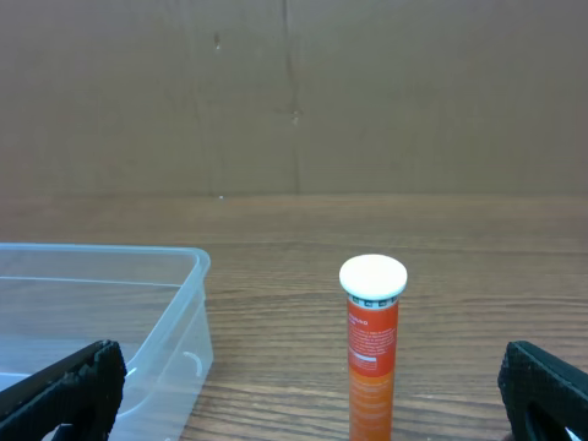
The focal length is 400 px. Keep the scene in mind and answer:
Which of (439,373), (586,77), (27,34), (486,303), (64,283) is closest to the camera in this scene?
(439,373)

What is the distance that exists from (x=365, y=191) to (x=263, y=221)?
17.1cm

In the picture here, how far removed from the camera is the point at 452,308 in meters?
0.371

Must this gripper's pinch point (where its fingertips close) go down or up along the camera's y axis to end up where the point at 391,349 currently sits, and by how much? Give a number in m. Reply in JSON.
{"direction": "down", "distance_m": 0.034}

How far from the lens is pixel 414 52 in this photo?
0.519 meters

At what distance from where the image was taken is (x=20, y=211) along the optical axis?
26.49 inches

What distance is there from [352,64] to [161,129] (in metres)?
0.308

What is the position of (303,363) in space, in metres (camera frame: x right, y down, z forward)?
(0.008, 0.118, 0.329)

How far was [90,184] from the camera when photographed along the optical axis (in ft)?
2.278

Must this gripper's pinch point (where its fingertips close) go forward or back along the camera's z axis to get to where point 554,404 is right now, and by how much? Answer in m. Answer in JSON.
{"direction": "back", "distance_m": 0.022}

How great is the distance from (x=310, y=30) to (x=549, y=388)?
1.759ft

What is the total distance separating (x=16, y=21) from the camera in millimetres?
582

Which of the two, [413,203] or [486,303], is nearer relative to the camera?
[486,303]

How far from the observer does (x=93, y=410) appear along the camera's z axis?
8.6 centimetres

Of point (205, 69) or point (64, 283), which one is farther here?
point (205, 69)

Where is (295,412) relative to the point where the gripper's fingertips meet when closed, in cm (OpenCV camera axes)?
(-0.1, 10.5, 19.4)

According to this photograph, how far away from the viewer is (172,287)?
12.93 inches

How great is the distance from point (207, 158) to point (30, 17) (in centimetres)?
31.6

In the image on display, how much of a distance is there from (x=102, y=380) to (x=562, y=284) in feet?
1.424

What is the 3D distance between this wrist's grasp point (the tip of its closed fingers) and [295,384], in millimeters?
236

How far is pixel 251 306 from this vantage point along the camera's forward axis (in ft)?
1.313

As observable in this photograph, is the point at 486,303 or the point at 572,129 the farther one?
the point at 572,129

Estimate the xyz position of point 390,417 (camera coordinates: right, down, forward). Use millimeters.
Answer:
(59, 120, 241)

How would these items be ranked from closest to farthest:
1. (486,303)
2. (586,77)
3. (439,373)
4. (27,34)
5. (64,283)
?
(439,373) → (64,283) → (486,303) → (586,77) → (27,34)

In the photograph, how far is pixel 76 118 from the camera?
640mm

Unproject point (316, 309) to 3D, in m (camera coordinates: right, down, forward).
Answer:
(0.023, 0.087, 0.388)

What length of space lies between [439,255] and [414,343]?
14.9 cm
